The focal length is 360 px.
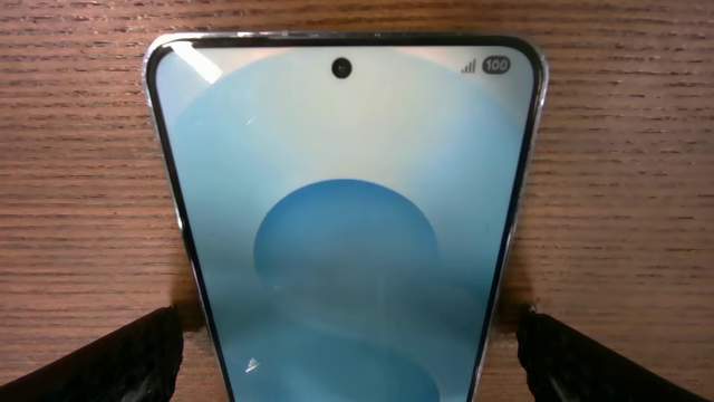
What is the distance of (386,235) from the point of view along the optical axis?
3.12 inches

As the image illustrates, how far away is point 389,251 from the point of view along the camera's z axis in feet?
0.266

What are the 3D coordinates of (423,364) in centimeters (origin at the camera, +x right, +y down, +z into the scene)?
(1.8, 4.4, 9.8)

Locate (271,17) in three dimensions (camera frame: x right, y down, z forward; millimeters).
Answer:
(-16, -34, 67)

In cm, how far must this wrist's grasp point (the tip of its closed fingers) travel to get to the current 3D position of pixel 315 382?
2.1

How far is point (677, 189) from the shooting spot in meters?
0.083

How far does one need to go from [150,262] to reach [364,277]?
55 mm

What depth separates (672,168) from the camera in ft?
0.267

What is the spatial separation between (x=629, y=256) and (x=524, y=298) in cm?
2.8

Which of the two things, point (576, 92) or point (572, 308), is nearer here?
point (576, 92)

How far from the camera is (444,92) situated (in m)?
0.065

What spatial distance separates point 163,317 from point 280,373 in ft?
0.113

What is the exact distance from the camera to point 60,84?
0.072m

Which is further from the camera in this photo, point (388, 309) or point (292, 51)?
point (388, 309)

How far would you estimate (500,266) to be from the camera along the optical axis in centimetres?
8.4

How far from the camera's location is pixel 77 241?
0.088 m

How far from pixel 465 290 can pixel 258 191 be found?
5.3 cm

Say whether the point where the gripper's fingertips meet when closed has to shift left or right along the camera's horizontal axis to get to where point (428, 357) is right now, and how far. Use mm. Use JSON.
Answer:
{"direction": "right", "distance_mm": 20}

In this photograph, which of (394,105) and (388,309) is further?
(388,309)

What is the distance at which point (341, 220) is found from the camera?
0.077 metres

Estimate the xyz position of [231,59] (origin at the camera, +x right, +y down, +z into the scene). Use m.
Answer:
(-0.022, -0.025, 0.063)

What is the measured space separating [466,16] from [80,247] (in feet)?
0.337

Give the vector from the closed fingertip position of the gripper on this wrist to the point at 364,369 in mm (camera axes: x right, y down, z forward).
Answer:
(3, 12, 3)
